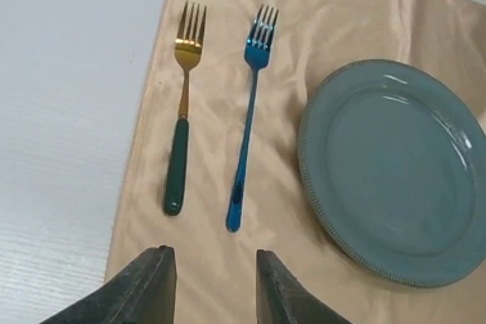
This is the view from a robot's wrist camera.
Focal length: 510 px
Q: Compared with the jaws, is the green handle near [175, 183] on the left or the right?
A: Going by the photo, left.
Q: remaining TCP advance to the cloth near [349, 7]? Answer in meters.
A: Roughly 0.402 meters.
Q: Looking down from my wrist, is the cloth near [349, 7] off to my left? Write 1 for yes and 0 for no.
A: 0
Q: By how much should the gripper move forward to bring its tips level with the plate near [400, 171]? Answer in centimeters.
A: Roughly 23.6 centimeters.
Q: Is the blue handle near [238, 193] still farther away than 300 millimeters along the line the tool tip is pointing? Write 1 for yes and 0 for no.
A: 0
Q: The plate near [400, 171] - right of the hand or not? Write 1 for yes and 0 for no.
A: 1
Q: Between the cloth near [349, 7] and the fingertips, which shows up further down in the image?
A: The fingertips are further down in the image.
